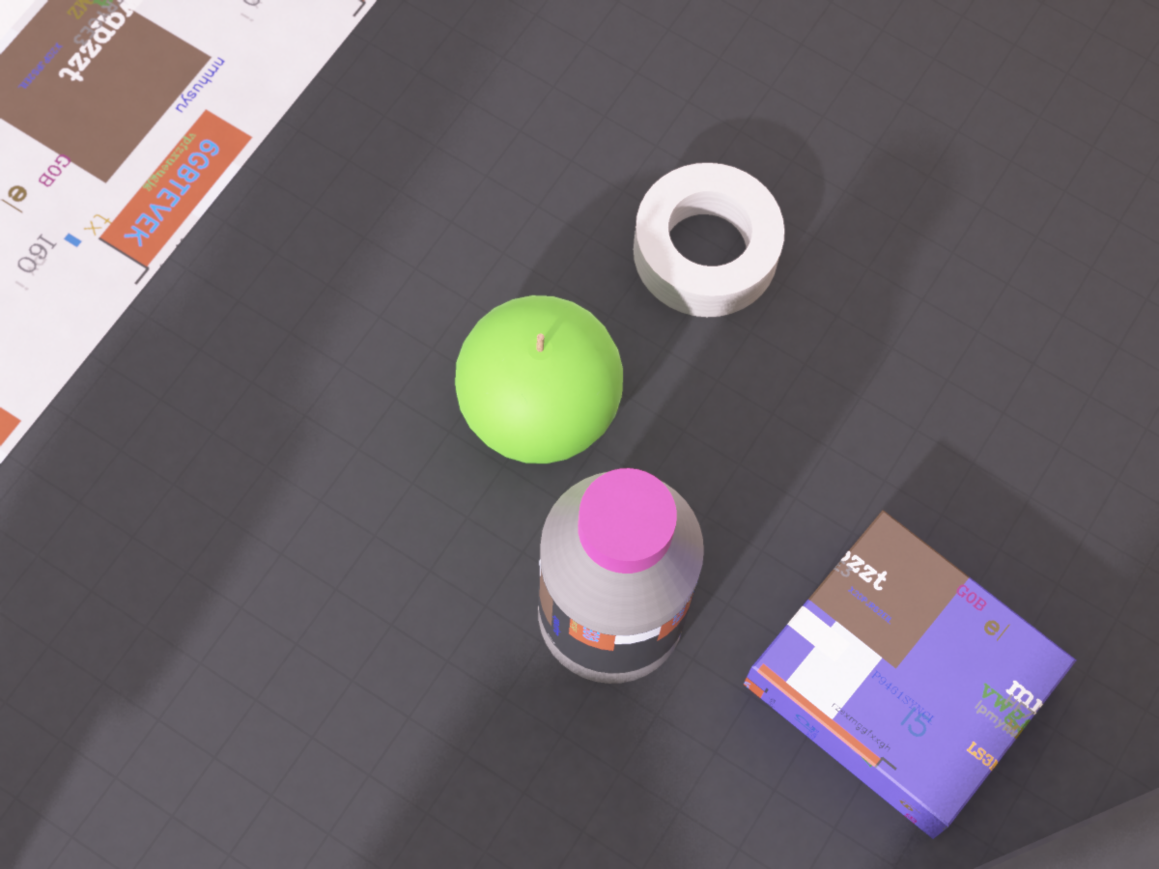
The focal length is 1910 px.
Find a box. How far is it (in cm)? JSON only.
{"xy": [909, 674], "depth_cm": 65.5}
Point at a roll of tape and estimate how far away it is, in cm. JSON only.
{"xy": [721, 201], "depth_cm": 73.4}
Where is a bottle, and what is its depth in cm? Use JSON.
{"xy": [617, 574], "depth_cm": 59.4}
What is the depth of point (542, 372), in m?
0.66
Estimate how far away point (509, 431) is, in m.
0.67
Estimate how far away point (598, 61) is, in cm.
77.0
